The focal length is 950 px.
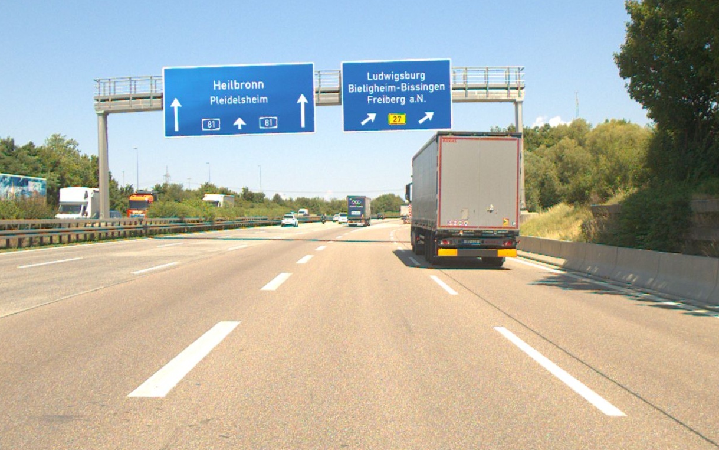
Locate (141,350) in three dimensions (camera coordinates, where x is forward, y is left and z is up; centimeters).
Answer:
(1090, 249, -136)

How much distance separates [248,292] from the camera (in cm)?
1918

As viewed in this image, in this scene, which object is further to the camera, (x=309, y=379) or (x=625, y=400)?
(x=309, y=379)

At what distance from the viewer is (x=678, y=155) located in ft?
86.1

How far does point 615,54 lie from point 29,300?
1773 cm

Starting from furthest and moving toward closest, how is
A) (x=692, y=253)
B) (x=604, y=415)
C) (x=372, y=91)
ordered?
(x=372, y=91) > (x=692, y=253) > (x=604, y=415)

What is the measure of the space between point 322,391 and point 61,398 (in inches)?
87.5

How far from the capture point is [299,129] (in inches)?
2221

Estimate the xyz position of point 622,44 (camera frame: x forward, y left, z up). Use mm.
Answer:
(27884, -7723, 5042)

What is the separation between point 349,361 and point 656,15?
1910 cm

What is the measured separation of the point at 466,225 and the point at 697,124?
704 cm

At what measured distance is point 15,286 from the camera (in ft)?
65.3

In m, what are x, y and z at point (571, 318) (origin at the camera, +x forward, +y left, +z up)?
(14.87, -3.30, -1.38)

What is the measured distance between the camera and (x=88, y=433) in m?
6.66

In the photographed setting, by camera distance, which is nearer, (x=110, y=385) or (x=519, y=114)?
(x=110, y=385)

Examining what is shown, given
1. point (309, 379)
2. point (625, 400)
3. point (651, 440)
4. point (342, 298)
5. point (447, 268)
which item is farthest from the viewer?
point (447, 268)

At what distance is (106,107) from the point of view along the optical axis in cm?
5696

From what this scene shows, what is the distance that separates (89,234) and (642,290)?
36.3 meters

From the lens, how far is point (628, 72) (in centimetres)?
2820

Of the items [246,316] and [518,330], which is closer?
[518,330]

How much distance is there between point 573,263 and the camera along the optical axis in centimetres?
2976

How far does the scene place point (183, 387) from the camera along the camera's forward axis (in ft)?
28.3

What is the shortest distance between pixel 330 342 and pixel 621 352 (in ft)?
11.5
